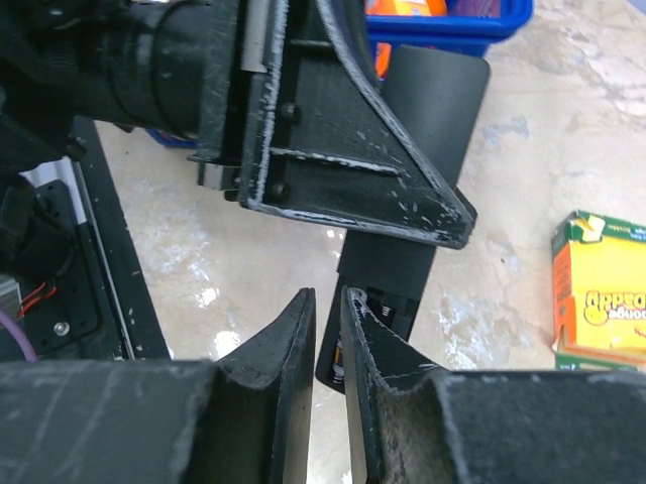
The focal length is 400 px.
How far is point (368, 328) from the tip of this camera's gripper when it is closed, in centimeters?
5.0

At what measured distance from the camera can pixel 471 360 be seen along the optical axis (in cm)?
36.3

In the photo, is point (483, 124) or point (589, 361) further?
point (483, 124)

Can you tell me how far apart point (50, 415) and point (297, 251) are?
38.6 cm

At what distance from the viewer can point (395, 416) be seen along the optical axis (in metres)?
0.048

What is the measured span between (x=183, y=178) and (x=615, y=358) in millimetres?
469

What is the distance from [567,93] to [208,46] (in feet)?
1.574

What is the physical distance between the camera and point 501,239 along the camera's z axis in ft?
1.330

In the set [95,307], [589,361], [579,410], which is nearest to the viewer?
[579,410]

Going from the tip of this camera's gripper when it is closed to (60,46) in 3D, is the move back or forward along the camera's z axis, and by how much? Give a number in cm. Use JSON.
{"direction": "forward", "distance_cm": 1.9}

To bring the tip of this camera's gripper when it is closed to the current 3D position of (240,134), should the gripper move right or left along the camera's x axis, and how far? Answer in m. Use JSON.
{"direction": "left", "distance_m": 0.033}

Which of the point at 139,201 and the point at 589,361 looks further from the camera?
the point at 139,201

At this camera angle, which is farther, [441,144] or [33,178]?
[33,178]

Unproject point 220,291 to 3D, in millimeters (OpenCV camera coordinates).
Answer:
(-113, 45, 407)

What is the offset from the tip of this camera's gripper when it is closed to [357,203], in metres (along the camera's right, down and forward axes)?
(0.012, -0.035, 0.003)

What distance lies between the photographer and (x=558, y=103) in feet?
1.525

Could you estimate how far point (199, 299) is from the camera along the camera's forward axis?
1.329ft

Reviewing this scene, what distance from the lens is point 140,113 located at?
0.175 m

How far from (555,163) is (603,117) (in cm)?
9.0

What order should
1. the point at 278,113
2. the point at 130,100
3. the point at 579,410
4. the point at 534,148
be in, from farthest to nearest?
the point at 534,148
the point at 130,100
the point at 278,113
the point at 579,410

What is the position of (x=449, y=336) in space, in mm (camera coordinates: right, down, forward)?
(112, 83, 373)

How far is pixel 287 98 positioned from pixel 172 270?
324 millimetres

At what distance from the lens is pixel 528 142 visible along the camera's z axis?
447mm

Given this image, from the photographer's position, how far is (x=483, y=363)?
361mm

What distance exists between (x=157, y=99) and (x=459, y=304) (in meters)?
0.316

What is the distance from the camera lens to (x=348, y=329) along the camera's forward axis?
0.104 metres

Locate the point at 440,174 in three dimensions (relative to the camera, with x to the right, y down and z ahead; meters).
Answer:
(0.039, -0.026, 0.143)
